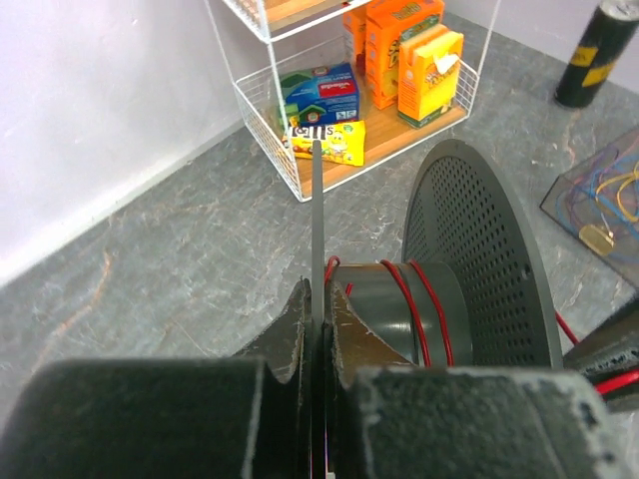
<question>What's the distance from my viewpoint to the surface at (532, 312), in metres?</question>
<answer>0.134 metres.</answer>
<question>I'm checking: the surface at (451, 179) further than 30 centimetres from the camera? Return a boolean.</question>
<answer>False</answer>
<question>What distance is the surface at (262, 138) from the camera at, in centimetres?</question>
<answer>60.3 centimetres.</answer>
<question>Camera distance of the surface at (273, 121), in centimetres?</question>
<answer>58.6 centimetres.</answer>
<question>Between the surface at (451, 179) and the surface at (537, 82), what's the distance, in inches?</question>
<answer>23.2 inches.</answer>
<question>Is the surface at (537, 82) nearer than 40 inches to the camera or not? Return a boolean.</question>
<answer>True</answer>
